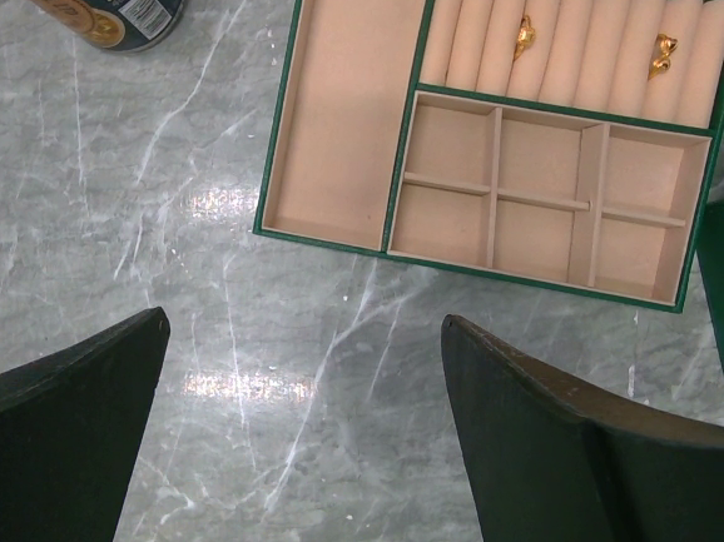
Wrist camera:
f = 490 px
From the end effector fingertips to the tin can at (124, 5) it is 18.7 centimeters.
